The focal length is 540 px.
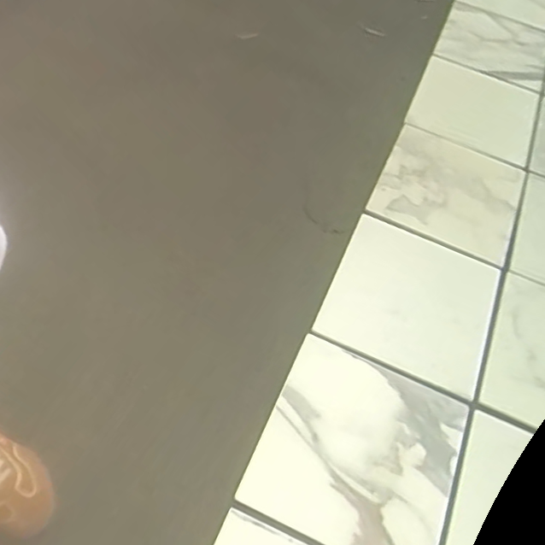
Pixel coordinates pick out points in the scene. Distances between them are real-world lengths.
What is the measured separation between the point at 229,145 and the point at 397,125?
389 mm

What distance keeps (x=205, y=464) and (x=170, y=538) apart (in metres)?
0.111

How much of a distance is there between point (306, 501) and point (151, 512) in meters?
0.220

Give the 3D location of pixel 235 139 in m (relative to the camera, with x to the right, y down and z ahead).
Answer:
(-0.088, -0.314, 1.283)

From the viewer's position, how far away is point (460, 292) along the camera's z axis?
99.5 centimetres

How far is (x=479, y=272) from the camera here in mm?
1038

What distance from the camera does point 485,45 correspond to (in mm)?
1489

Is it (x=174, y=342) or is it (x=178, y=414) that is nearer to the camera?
(x=178, y=414)

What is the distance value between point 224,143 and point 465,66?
2.093 ft

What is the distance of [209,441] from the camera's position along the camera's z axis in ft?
2.752

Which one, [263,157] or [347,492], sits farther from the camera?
[263,157]

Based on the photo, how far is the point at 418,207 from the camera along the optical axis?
1090 millimetres

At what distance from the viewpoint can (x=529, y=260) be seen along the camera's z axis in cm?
106.3

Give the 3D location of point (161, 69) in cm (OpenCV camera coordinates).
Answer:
(-26.4, -48.1, 128.7)

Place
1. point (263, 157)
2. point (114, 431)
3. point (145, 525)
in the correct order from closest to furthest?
point (145, 525)
point (114, 431)
point (263, 157)

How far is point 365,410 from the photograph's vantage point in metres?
0.865

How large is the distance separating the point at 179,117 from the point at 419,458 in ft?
2.982

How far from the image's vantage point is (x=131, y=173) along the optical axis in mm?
1277

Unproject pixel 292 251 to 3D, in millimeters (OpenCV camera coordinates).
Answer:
(39, -40, 1048)

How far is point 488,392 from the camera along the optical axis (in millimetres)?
905

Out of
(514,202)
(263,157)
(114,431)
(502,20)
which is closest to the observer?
(114,431)

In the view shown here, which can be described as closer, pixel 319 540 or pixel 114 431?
pixel 319 540

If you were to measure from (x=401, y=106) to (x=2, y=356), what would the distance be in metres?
0.923
